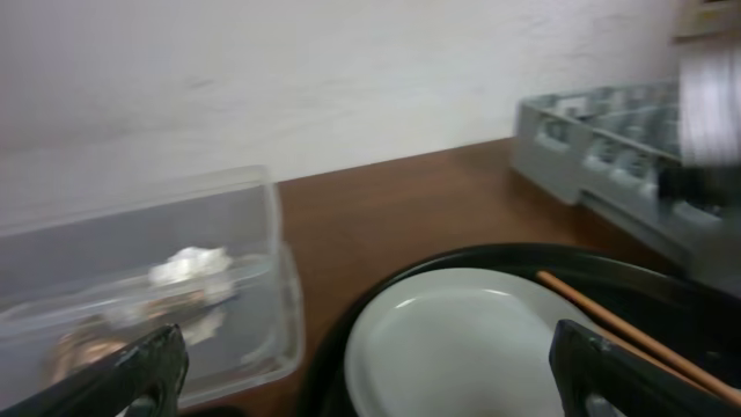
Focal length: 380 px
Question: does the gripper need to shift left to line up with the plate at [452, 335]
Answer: No

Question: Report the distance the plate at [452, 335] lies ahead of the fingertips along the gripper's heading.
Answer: 0.162 meters

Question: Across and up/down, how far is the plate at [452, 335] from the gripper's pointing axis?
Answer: 0.067 meters to the right; 0.157 meters down

